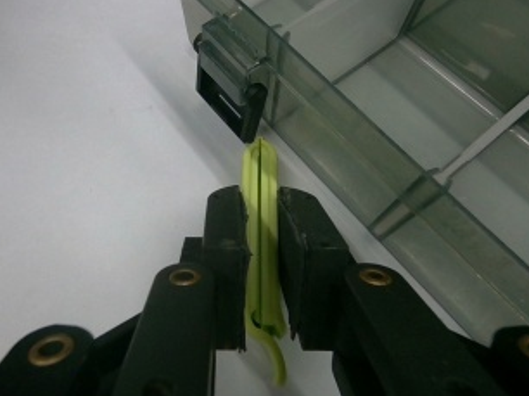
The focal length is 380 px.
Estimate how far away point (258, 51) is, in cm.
9.3
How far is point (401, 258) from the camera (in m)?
0.102
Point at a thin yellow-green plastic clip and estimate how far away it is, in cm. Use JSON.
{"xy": [261, 313], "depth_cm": 8.3}
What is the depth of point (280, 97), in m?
0.101
